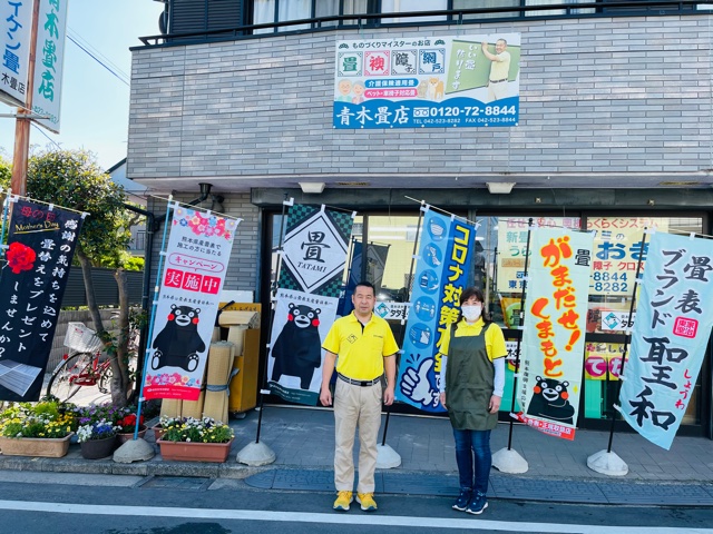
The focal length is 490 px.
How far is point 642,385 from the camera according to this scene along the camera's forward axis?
557cm

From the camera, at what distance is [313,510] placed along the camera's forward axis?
482 centimetres

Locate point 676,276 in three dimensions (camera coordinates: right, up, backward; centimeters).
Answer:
(359, -11, -553)

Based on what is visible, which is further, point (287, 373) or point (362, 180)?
point (362, 180)

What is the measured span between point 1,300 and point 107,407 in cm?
184

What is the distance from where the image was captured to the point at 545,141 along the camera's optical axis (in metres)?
6.72

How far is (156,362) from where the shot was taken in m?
5.80

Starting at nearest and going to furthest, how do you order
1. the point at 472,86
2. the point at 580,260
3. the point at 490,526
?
1. the point at 490,526
2. the point at 580,260
3. the point at 472,86

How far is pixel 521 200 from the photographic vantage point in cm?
741

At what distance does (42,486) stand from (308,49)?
6.51 metres

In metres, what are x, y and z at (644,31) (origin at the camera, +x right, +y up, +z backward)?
(3.84, 3.14, -6.57)

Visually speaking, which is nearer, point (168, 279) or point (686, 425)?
point (168, 279)

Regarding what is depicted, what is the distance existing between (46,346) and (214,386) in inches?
85.2

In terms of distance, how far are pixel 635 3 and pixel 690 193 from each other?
2.70 metres

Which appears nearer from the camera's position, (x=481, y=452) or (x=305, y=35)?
(x=481, y=452)

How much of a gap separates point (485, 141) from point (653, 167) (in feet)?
7.15

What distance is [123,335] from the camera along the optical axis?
7332 mm

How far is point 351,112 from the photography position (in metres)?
7.14

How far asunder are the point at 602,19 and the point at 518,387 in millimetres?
5051

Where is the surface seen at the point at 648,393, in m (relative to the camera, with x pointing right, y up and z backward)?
(3.29, -1.42, -5.55)

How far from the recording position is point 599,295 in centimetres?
743

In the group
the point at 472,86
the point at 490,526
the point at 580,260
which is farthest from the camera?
the point at 472,86

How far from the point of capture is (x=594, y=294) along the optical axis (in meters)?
7.43
